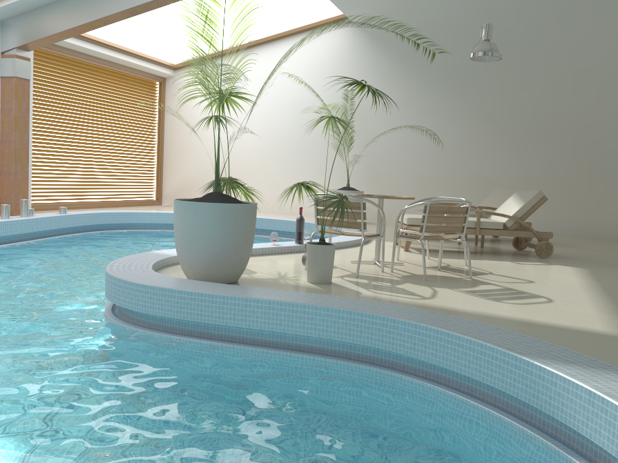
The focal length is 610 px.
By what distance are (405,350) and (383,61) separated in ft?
33.2

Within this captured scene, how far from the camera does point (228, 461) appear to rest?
7.98 ft

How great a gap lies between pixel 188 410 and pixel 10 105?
334 inches

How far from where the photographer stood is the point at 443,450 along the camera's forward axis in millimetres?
2611

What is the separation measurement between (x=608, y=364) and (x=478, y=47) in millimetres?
7789

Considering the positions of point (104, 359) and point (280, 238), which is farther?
point (280, 238)

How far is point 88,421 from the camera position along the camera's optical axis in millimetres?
2753

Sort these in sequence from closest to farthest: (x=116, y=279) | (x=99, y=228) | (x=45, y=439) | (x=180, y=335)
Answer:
(x=45, y=439), (x=180, y=335), (x=116, y=279), (x=99, y=228)

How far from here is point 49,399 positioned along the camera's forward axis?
118 inches

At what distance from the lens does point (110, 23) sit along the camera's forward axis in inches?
367

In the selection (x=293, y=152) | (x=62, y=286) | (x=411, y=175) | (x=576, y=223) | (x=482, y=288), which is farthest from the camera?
(x=293, y=152)

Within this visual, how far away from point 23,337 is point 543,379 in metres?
3.18

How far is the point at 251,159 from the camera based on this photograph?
13.9m

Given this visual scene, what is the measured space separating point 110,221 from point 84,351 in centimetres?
738

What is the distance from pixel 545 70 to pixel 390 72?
304 centimetres

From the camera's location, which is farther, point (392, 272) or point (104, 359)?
point (392, 272)

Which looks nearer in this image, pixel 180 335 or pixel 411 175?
pixel 180 335

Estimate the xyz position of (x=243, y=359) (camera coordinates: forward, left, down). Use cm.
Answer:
(376, 40, 79)

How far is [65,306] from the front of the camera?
16.3 ft

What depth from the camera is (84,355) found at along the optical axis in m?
3.70

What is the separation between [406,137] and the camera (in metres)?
12.6

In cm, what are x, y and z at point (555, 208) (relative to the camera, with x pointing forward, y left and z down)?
(1175, -478, -45)

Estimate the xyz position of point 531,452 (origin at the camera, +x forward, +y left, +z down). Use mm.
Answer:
(2628, -960, 957)
